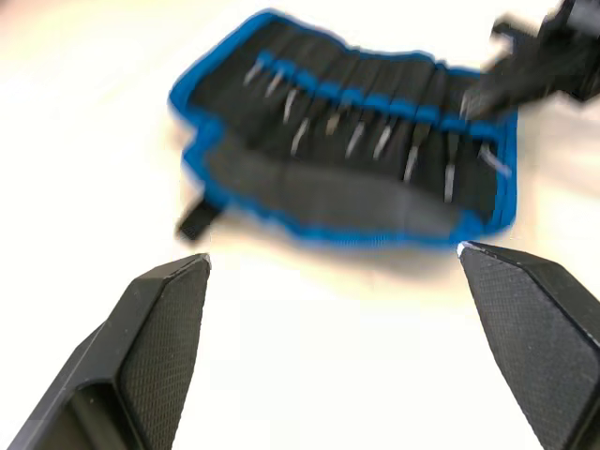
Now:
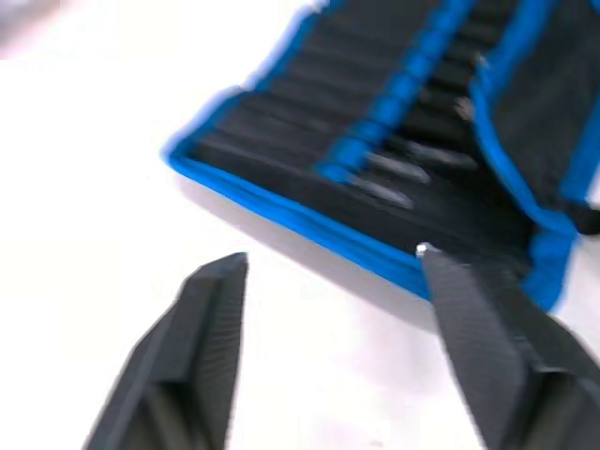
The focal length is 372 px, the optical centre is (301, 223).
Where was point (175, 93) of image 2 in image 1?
[120, 127]
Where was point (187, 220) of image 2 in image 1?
[124, 226]
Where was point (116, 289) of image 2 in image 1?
[56, 277]
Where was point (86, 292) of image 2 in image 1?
[27, 280]
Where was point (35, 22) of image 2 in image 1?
out of view
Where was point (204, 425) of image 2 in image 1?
on the gripper
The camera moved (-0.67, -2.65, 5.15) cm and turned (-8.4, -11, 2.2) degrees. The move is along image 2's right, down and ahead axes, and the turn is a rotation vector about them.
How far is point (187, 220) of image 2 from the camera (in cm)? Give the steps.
In image 1: (124, 226)
Lens distortion: small
With the camera's turn undone = (124, 226) rotated by (8.4, 11, -2.2) degrees = (203, 178)
Shift in y = 178 - 220 = -42 px
Pixels from centre = 178 - 223 = -45 px
Depth = (focal length × move down - pixels from centre × move ahead) / shift = (372 × (-2.65) - (-45) × 5.15) / (-42) = (-985.8 - (-231.75)) / (-42) = -754.05 / (-42) = 18.0 cm
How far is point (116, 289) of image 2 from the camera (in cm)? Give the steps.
In image 1: (56, 277)
Lens distortion: small
With the camera's turn undone = (56, 277) rotated by (8.4, 11, -2.2) degrees = (151, 226)
Shift in y = 226 - 289 = -63 px
Pixels from centre = 226 - 223 = 3 px
Depth = (focal length × move down - pixels from centre × move ahead) / shift = (372 × (-2.65) - 3 × 5.15) / (-63) = (-985.8 - 15.45) / (-63) = -1001.25 / (-63) = 15.9 cm
